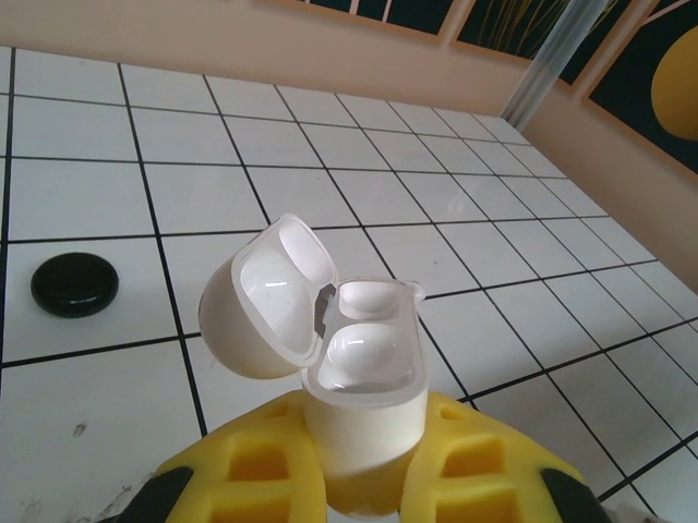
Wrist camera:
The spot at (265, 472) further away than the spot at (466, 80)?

Nope

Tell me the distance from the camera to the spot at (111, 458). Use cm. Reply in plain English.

Around 23.0 cm.

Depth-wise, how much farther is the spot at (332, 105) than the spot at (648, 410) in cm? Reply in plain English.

I'd say 22.8 cm.

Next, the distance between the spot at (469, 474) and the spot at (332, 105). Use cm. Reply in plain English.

Approximately 62.6 cm.

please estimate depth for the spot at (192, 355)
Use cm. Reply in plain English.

28.7 cm from the camera.

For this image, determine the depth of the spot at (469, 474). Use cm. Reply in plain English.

Depth: 7.0 cm.

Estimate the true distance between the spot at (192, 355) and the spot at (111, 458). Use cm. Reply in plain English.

Best guess: 7.6 cm.

